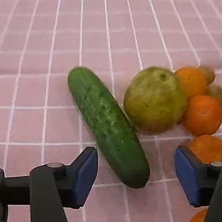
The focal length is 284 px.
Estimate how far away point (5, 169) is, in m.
0.247
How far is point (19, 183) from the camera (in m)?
0.091
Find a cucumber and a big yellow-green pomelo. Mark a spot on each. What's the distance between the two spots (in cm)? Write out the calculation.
Cucumber: pixel (107, 126), depth ≈ 25.6 cm
Big yellow-green pomelo: pixel (156, 99), depth ≈ 25.4 cm
Gap across the image ≈ 5.0 cm
Depth gap = 25.6 - 25.4 = 0.2 cm
Distance = sqrt(gap across the image^2 + depth gap^2) = sqrt(5.0^2 + 0.2^2) = 5.0 cm
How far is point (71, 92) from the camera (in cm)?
29.7
